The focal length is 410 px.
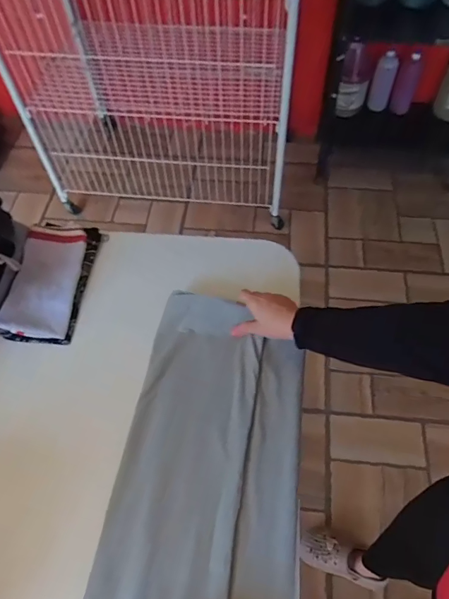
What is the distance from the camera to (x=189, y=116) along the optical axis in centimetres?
143.0

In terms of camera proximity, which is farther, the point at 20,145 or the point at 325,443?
the point at 20,145

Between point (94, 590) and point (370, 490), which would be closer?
point (94, 590)

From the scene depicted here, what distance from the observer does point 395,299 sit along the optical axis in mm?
1600

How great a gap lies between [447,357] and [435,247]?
142.3cm

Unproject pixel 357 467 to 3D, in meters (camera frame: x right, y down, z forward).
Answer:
(0.404, 0.517, 1.184)

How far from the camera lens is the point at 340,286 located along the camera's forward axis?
1.617 meters

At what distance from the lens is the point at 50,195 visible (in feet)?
6.046

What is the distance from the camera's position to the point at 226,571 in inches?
18.43

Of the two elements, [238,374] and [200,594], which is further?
[238,374]

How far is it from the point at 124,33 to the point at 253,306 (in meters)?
1.163

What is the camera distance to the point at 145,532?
0.480m

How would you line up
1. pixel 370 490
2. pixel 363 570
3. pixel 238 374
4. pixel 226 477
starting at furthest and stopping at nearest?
pixel 370 490 > pixel 363 570 > pixel 238 374 > pixel 226 477

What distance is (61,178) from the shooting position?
1695mm

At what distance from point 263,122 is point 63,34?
2.037 ft

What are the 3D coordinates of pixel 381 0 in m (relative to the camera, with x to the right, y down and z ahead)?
(0.568, -1.046, 1.589)

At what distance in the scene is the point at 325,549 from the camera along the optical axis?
100.8 centimetres

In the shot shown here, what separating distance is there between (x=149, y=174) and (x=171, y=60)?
39.3 cm

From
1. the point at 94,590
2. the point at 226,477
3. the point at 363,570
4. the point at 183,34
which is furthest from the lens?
the point at 183,34

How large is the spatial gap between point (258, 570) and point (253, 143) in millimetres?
1701

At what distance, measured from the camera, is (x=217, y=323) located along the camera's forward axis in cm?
61.2

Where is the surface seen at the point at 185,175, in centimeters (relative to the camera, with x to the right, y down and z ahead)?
(-14.3, -45.4, 165.6)

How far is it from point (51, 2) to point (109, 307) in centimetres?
96.8
